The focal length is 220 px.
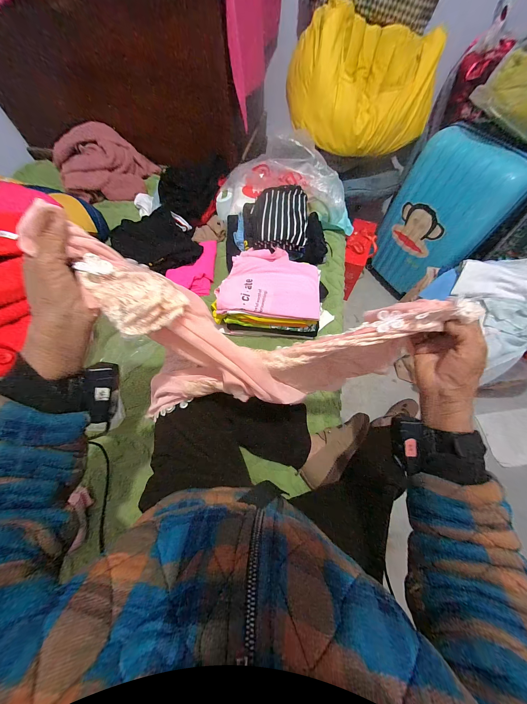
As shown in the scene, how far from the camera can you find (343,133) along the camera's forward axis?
2.796ft

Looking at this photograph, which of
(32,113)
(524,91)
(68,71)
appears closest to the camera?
(524,91)

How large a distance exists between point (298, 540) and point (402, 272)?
133.5 centimetres

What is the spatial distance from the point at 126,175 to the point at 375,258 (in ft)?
4.197

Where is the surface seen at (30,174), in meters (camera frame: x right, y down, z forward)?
(-1.030, -0.781, 0.984)

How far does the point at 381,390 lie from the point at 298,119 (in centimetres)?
114.8

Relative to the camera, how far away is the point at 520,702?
152 mm

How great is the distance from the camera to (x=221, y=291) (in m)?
0.603

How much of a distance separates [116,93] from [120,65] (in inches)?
3.36

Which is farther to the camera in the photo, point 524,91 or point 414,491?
point 524,91

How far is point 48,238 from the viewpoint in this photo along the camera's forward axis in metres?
0.228

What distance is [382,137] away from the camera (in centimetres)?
87.6

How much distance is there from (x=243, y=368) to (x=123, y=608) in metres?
0.255

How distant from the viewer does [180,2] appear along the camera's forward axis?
61.7 centimetres

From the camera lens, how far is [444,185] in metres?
0.849

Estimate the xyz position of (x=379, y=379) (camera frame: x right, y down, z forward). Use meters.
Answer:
(0.523, 0.123, 1.008)

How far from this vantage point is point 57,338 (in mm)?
234

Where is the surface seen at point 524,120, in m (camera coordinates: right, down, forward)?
(0.770, -0.679, 0.656)

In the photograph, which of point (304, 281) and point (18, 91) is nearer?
point (304, 281)

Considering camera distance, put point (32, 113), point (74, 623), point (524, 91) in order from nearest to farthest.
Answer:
1. point (74, 623)
2. point (524, 91)
3. point (32, 113)

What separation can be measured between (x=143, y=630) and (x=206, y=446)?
0.294 m

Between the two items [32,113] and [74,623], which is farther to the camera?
[32,113]

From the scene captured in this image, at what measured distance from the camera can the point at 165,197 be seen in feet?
2.569
